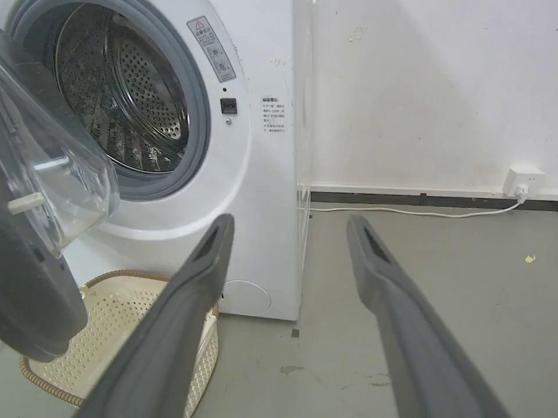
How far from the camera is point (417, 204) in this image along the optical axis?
100.0 cm

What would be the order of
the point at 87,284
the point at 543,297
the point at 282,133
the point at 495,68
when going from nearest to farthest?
the point at 282,133 < the point at 87,284 < the point at 543,297 < the point at 495,68

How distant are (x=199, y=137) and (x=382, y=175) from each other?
0.715 metres

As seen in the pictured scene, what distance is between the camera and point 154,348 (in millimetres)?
62

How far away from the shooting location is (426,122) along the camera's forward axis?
86.0 cm

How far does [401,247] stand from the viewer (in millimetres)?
846

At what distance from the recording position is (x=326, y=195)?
1.045m

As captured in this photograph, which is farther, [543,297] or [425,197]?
[425,197]

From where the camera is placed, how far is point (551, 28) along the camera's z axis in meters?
0.679

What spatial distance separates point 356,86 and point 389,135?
0.189 m

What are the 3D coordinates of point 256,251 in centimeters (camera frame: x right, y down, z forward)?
(-4.1, 7.7, 52.3)

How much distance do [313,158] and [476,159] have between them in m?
0.523

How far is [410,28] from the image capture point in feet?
2.426

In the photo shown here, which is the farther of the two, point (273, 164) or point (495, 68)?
point (495, 68)

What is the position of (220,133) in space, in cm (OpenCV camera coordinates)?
(-9.0, -11.5, 43.2)

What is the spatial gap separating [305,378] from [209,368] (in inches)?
7.28

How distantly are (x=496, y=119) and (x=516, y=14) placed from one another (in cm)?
27.5

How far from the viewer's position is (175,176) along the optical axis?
482 millimetres

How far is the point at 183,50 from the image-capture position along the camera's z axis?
375 mm

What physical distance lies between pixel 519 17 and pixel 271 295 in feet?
3.031

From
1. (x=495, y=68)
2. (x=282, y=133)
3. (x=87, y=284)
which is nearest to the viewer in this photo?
(x=282, y=133)

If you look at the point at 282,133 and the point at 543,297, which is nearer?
the point at 282,133

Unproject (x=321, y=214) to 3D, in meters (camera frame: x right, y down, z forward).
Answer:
(0.149, 0.020, 1.012)
